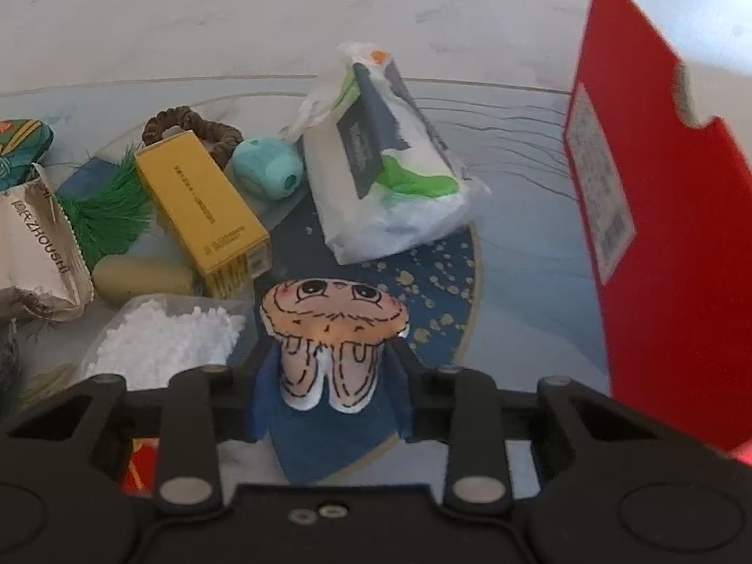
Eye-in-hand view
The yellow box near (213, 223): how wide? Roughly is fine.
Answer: Around 3 centimetres, I'd say.
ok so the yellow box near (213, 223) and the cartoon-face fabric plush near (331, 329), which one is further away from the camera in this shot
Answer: Farther: the yellow box
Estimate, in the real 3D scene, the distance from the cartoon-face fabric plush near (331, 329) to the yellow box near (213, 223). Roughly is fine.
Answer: Close to 9 centimetres.
